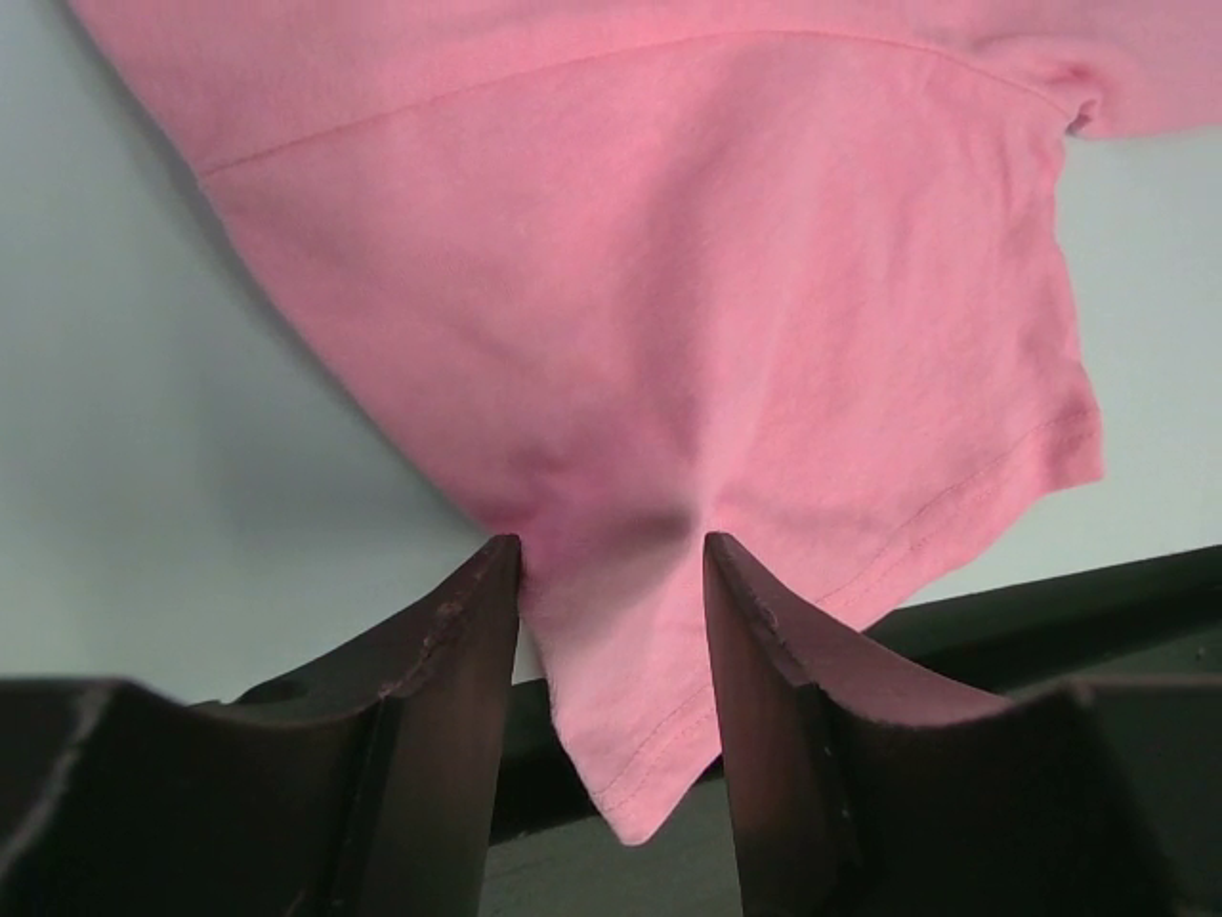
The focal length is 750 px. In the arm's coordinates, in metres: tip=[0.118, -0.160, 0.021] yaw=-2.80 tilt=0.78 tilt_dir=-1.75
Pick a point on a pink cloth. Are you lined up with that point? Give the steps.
Pink cloth: at (669, 272)
Spot straight below the gripper: (579, 526)
Error right in the image ~ 0.021 m
Error up in the image ~ 0.053 m
Image right, in the arm's axes = (cos(yaw), sin(yaw)) = (cos(-2.80), sin(-2.80)) = (-0.942, -0.335)
Image up, in the arm's axes = (-sin(yaw), cos(yaw)) = (0.335, -0.942)
Move = error right * image right + error up * image up = 0.021 * (-0.942, -0.335) + 0.053 * (0.335, -0.942) = (-0.002, -0.057) m
Target = tip + move = (0.118, -0.160) + (-0.002, -0.057) = (0.116, -0.217) m
Distance to move = sqrt((-0.002)**2 + (-0.057)**2) = 0.057 m
Lined up (within 0.02 m)? 0.057 >= 0.02, so no
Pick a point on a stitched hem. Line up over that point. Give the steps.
Stitched hem: at (1058, 457)
Spot straight below the gripper: (579, 526)
Error right in the image ~ 0.154 m
Error up in the image ~ -0.001 m
Image right, in the arm's axes = (cos(yaw), sin(yaw)) = (cos(-2.80), sin(-2.80)) = (-0.942, -0.335)
Image up, in the arm's axes = (-sin(yaw), cos(yaw)) = (0.335, -0.942)
Move = error right * image right + error up * image up = 0.154 * (-0.942, -0.335) + (-0.001) * (0.335, -0.942) = (-0.145, -0.051) m
Target = tip + move = (0.118, -0.160) + (-0.145, -0.051) = (-0.027, -0.211) m
Distance to move = sqrt((-0.145)**2 + (-0.051)**2) = 0.154 m
Lined up already (within 0.02 m)? 0.154 >= 0.02, so no
